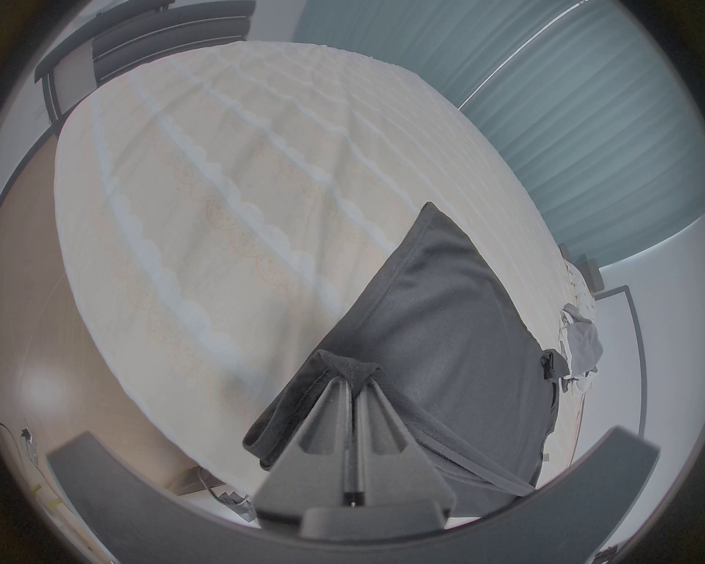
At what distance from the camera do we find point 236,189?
0.423ft

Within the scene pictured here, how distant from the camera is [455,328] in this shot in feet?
0.578

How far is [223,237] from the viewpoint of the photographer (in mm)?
117

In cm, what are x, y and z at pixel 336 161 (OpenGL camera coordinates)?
(-1.6, 12.9, -18.1)

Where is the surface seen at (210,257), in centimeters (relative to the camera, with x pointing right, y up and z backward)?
(-9.4, 1.6, -11.0)

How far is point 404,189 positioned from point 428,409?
236 mm

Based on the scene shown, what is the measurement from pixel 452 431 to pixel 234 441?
7.24 inches

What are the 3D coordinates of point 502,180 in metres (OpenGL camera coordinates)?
(0.521, 0.352, -0.504)

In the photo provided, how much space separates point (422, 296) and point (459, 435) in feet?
0.488

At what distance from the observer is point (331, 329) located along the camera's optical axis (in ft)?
0.432

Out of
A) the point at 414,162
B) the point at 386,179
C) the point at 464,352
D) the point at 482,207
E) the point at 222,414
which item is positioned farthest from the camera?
the point at 482,207

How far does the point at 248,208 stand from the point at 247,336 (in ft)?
0.309

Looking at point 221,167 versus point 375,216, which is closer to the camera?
point 221,167

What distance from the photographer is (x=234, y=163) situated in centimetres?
13.3

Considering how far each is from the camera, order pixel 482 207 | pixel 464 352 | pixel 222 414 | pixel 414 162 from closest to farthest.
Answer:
pixel 222 414 → pixel 464 352 → pixel 414 162 → pixel 482 207

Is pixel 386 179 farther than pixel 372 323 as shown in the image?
Yes

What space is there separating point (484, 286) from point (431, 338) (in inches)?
5.26

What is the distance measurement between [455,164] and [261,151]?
376mm

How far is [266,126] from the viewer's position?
0.518 feet

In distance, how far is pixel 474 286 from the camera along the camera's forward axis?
0.706 feet

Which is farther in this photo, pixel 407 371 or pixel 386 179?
pixel 386 179

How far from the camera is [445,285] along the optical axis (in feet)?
0.620

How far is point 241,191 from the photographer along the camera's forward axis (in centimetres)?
13.1
